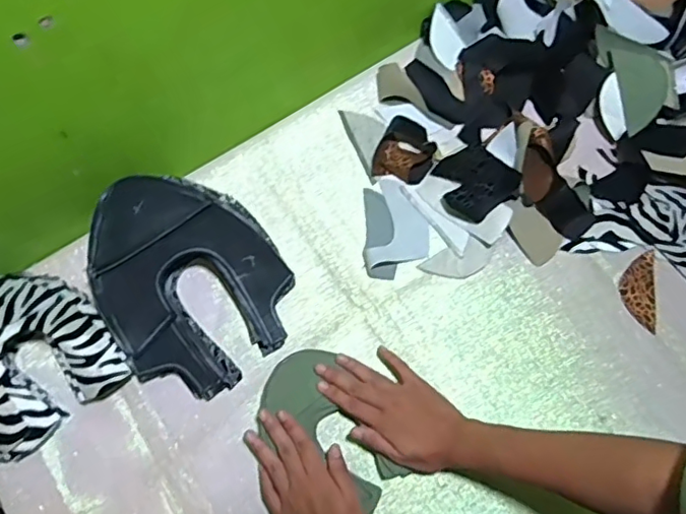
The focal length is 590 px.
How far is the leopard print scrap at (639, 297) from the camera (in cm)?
68.7
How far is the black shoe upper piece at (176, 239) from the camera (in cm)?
64.5
